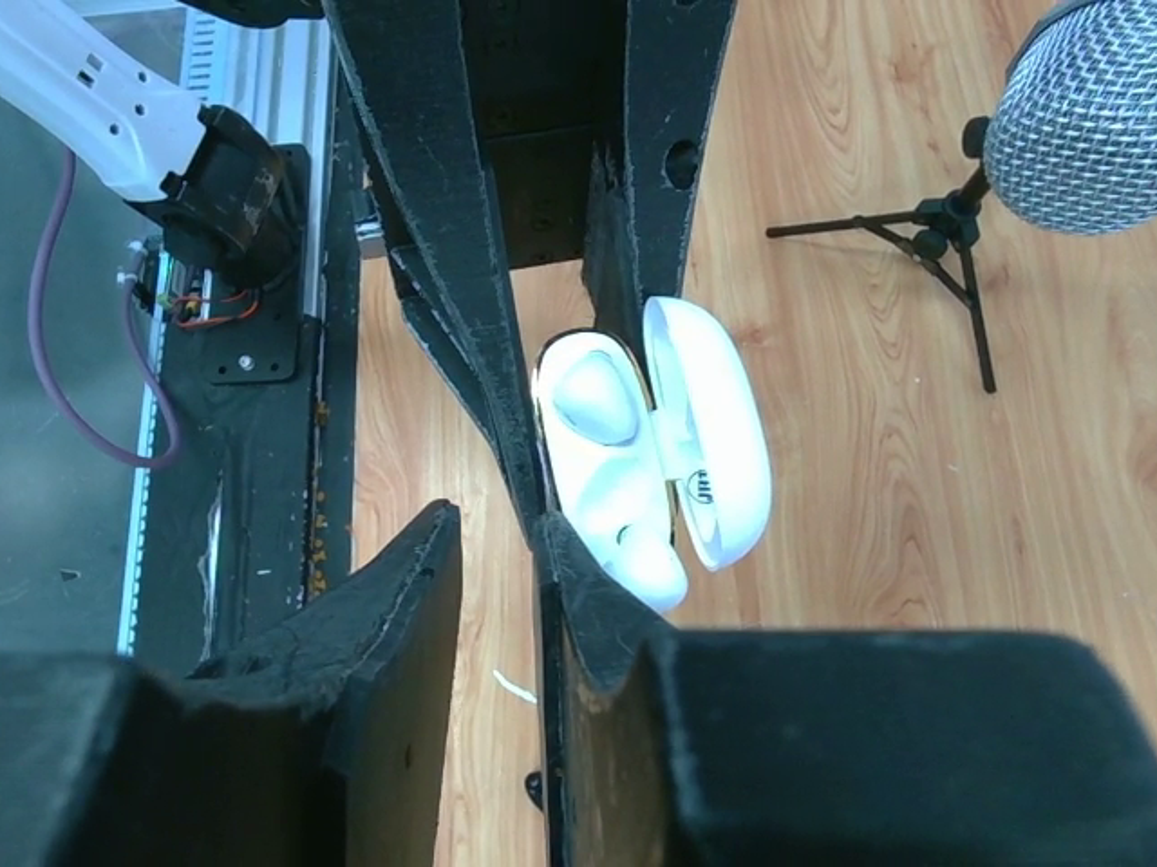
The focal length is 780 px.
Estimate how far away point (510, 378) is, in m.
0.16
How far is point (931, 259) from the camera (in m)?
0.52
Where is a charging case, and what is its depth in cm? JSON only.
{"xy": [653, 450], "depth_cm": 15.2}
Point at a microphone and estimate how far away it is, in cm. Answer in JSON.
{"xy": [1143, 76], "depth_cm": 15.1}
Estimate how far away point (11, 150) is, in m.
0.65
